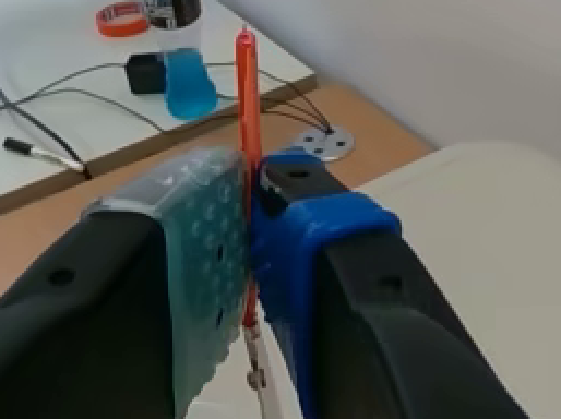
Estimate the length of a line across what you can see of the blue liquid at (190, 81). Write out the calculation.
Real size ≈ 9.0 cm
Edges: (189, 50), (192, 118)
Apparent size = √((192 - 189)² + (118 - 50)²) = 68 px
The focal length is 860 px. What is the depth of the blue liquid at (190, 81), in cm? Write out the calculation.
Depth = focal length · real size / apparent size = 860 · 9.0 / 68 = 113.8 cm
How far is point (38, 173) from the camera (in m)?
1.067
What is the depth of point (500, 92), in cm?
92.3
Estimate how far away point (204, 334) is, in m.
0.116
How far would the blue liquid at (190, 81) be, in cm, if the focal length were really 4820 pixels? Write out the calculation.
Depth = focal length · real size / apparent size = 4820 · 9.0 / 68 = 637.9 cm
